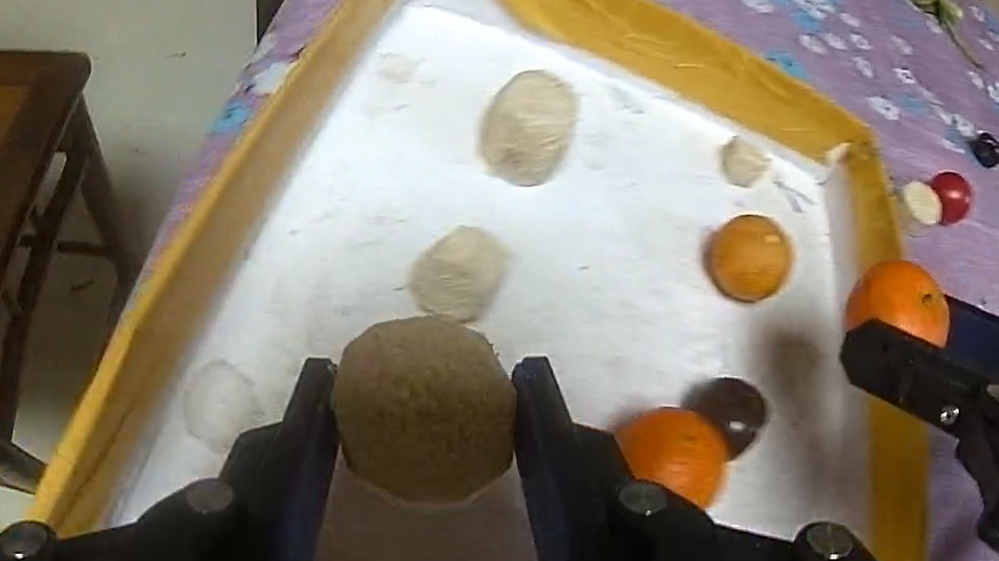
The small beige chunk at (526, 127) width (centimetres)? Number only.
3
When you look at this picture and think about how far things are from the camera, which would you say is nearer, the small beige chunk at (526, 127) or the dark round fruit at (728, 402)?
dark round fruit
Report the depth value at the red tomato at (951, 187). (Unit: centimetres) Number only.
26
